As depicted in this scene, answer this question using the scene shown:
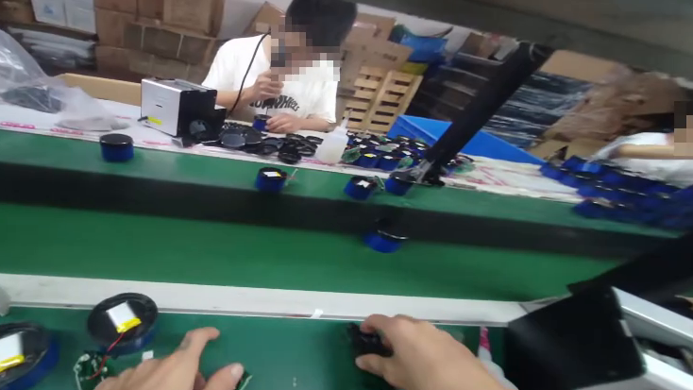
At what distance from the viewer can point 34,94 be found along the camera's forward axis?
0.523m

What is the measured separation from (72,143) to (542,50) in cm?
93.0

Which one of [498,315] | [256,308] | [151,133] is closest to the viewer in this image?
[256,308]

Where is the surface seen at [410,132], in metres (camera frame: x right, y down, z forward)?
(0.286, -0.398, 1.544)

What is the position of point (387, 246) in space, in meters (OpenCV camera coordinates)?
(0.061, 0.111, 0.529)

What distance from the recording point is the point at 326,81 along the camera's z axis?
1023 millimetres

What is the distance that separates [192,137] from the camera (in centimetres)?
62.5

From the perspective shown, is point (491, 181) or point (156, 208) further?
point (491, 181)

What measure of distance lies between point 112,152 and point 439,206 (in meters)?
0.716

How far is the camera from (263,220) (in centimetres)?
56.7

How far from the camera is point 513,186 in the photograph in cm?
105.1

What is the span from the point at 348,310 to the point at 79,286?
32.1 cm

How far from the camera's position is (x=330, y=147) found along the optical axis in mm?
753

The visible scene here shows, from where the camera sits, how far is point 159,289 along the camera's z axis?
0.987 feet

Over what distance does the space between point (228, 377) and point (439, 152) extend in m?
0.704

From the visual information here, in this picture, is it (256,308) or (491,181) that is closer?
(256,308)

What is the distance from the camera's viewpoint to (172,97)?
57.2 centimetres

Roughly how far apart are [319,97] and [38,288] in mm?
1005

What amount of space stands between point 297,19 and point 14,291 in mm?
901

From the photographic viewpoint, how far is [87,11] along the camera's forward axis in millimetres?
1966

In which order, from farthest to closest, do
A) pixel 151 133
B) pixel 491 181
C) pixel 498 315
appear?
pixel 491 181, pixel 151 133, pixel 498 315

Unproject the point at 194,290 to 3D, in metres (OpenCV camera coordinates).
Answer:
(-0.174, 0.149, 0.319)

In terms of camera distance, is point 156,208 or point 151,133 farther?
point 151,133
